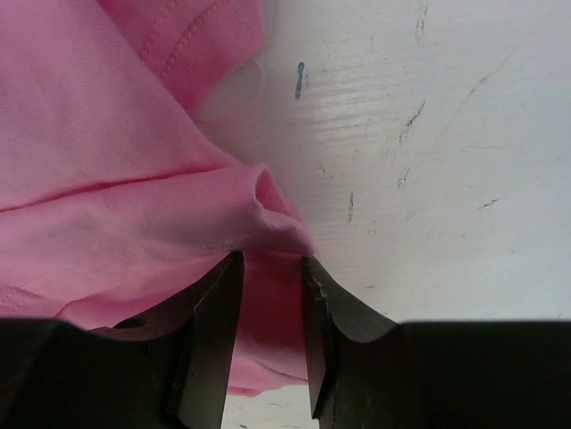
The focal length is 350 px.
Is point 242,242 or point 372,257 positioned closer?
point 242,242

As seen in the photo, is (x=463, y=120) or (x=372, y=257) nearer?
(x=463, y=120)

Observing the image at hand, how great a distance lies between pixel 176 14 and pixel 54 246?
0.309 feet

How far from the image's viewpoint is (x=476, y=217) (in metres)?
0.162

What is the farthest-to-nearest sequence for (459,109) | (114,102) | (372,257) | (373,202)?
(372,257) > (373,202) > (459,109) > (114,102)

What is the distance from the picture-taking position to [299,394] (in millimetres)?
261

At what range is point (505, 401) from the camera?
0.029m

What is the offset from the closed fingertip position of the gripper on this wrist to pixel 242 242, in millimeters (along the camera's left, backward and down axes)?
(11, 12, -8)

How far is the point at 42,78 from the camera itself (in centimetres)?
9.5

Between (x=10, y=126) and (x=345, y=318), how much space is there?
10.9cm

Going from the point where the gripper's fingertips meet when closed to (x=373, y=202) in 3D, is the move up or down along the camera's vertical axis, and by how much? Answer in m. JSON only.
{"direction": "up", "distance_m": 0.024}

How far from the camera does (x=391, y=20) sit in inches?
4.24

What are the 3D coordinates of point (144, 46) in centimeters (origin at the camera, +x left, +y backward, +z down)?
(4.3, -10.5, -5.3)

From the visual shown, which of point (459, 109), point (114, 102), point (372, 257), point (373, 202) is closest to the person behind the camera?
point (114, 102)

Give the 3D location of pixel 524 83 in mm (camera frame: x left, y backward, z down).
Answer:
(-85, -123, -49)

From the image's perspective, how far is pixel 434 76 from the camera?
0.392 ft

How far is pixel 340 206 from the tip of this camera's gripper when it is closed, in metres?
0.038

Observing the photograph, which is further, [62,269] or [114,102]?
[62,269]

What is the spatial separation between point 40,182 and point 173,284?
0.216ft

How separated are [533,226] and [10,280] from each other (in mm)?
241

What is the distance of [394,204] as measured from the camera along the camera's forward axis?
0.504 feet

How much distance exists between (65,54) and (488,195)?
0.539 feet

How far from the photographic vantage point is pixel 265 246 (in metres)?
0.143

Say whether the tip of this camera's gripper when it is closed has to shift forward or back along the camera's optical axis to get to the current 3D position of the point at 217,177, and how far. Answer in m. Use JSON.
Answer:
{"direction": "back", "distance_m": 0.032}

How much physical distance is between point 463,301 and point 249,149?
0.507 feet

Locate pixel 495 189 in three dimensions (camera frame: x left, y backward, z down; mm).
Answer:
(-92, -152, -14)

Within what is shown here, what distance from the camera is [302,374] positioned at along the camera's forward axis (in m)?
0.155
